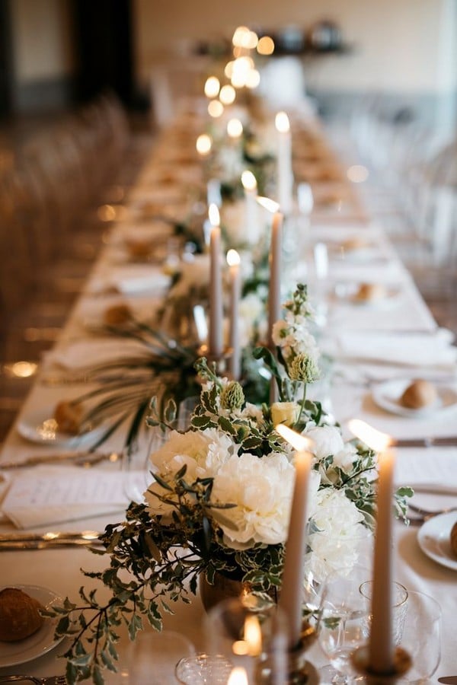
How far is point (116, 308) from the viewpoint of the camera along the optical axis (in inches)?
107

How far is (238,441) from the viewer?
3.59 feet

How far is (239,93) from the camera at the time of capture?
8.42 meters

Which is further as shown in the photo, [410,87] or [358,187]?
[410,87]

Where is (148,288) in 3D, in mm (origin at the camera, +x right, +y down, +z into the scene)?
(-293, -196, 3066)

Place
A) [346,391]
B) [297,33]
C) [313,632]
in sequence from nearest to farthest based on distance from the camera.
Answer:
[313,632]
[346,391]
[297,33]

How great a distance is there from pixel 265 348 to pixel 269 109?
6.31 meters

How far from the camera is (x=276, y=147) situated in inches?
167

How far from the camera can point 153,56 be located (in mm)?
16719

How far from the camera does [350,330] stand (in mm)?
2562

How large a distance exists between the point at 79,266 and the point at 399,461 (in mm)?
3247

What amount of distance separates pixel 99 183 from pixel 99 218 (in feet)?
4.57

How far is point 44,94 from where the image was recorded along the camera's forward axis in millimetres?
17328

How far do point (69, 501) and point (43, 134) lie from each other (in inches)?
515

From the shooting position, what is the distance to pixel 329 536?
1.01 metres

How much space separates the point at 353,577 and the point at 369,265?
2.42 m

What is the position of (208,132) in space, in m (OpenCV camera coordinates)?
(-0.10, -1.08, 4.33)

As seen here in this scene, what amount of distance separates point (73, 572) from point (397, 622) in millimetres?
559

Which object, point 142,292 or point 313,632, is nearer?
point 313,632

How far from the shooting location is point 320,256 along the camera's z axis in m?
2.44

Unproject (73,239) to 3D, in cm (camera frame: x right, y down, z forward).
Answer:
(-103, -69, 560)

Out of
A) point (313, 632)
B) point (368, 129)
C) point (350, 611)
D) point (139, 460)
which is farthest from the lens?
point (368, 129)

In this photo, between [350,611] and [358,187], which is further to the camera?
[358,187]
